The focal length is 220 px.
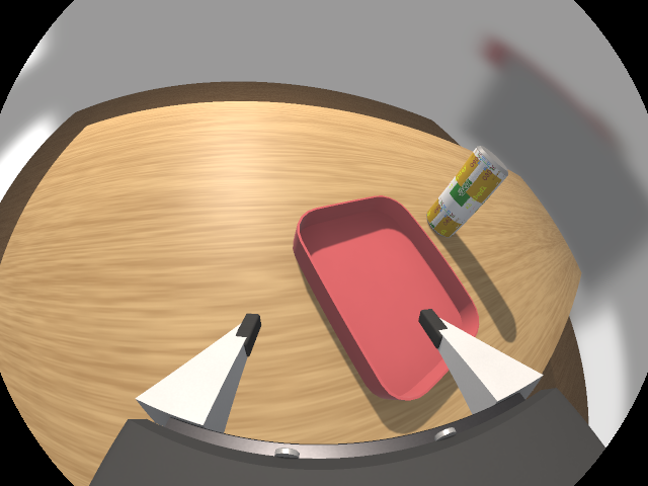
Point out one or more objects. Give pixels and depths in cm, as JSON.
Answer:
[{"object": "tray", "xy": [382, 291], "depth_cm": 20.3}, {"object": "can", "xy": [467, 191], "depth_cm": 22.0}]

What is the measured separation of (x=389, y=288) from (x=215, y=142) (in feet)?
1.036

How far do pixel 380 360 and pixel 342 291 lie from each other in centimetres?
7.2

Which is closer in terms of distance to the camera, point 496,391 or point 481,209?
point 496,391

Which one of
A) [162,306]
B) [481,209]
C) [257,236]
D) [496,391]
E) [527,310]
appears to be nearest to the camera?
[496,391]

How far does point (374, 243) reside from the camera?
23.6cm

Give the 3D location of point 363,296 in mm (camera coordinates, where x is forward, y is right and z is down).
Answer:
(195, 37, 49)

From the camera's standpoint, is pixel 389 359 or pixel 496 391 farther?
pixel 389 359

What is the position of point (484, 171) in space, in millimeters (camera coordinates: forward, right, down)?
(192, 184, -82)

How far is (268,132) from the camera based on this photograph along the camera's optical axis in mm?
328

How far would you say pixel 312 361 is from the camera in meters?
0.152

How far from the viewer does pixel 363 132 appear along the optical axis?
0.422m

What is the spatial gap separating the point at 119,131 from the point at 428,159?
67.9cm

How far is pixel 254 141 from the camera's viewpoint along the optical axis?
0.302m

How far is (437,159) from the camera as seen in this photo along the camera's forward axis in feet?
1.515

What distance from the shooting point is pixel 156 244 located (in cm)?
16.9

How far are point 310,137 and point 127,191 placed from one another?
0.300 m

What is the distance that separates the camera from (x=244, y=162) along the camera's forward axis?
0.874 feet
